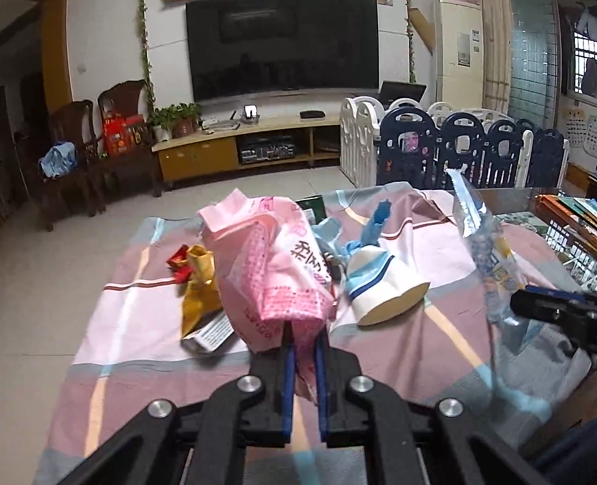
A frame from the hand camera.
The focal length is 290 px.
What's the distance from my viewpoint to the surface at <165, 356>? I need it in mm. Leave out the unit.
280
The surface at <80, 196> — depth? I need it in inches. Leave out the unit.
84.3
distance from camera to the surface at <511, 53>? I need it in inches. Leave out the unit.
69.9
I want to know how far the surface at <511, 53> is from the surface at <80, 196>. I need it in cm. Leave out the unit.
437.5
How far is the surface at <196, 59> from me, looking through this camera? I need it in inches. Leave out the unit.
79.1
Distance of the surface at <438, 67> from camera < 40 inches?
no
